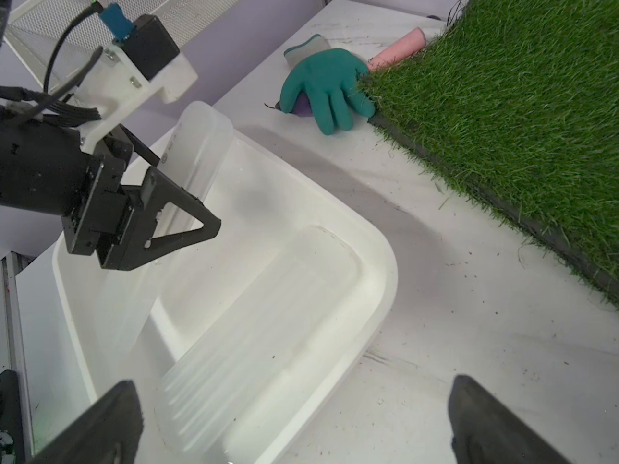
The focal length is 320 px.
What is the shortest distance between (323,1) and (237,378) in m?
0.657

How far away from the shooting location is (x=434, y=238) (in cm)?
31.8

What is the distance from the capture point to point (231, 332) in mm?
313

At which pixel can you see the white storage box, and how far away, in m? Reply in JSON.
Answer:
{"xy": [383, 249], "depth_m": 0.248}

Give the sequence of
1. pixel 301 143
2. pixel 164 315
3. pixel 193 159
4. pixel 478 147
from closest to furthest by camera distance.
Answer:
1. pixel 193 159
2. pixel 478 147
3. pixel 164 315
4. pixel 301 143

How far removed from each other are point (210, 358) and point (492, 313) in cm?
25.2

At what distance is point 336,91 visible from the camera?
0.421 metres

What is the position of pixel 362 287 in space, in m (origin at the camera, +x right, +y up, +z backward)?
(0.045, -0.044, -0.289)

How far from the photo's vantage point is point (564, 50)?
0.337m

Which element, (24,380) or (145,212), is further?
(24,380)

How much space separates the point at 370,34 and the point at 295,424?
1.675ft

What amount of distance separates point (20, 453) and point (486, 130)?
570mm

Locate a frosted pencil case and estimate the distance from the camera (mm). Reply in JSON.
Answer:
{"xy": [200, 149], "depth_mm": 247}

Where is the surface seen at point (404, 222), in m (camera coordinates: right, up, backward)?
(0.095, 0.010, -0.334)

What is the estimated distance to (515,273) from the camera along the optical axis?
0.937 ft

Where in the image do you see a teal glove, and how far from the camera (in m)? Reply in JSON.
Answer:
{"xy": [325, 80], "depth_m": 0.438}

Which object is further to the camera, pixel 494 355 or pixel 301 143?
pixel 301 143

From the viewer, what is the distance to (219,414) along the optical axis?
0.953 feet

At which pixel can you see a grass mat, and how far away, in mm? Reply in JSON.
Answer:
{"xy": [581, 130], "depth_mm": 302}

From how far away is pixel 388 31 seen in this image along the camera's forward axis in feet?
1.615

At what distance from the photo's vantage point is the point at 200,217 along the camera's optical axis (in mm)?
244
